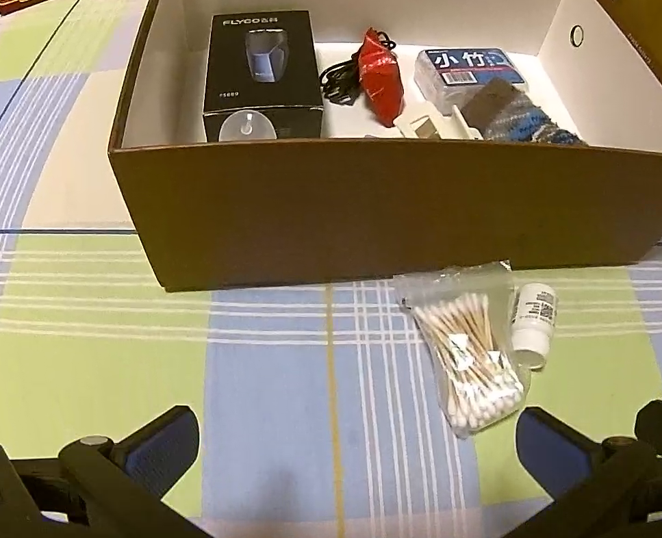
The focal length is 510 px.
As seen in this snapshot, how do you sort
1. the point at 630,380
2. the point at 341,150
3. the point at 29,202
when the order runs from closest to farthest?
1. the point at 341,150
2. the point at 630,380
3. the point at 29,202

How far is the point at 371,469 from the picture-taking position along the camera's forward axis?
0.254 metres

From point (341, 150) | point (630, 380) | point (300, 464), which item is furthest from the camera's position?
point (630, 380)

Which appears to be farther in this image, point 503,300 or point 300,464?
point 503,300

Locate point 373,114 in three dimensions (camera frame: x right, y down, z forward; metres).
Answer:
(0.032, -0.121, 0.387)

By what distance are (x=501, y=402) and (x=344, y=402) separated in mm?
86

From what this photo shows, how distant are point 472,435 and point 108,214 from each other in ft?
0.894

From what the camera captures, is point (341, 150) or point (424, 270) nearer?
point (341, 150)

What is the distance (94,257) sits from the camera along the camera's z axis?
1.011ft

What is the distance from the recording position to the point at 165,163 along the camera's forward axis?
20.6 cm

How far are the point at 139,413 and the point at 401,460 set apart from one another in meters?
0.146

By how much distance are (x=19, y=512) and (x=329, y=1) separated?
0.423 m

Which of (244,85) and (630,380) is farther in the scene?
(244,85)

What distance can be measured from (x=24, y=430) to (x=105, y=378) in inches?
2.40

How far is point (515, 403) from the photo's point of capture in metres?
0.259

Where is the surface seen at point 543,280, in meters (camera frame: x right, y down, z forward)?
(0.144, 0.007, 0.325)

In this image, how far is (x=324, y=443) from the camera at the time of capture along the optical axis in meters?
0.261

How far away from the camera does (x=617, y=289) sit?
1.071ft

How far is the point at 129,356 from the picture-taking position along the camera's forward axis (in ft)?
0.910

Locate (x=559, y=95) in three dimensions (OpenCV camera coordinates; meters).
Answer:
(0.212, -0.166, 0.425)

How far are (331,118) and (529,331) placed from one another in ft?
0.713

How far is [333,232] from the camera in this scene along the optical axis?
0.263 meters

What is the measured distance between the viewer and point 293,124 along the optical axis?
0.333 m
